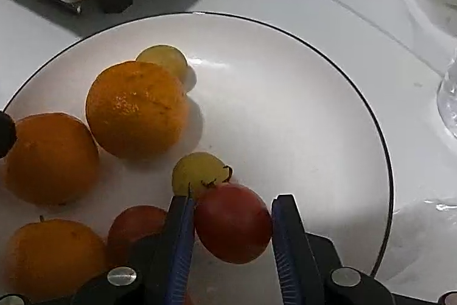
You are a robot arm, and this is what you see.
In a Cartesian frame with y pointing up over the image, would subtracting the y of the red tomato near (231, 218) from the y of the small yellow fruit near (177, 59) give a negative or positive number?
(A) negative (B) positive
B
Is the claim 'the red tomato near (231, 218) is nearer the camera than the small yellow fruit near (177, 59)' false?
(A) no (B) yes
A
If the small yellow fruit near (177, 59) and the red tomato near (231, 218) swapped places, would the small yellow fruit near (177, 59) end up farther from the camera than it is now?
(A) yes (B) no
B
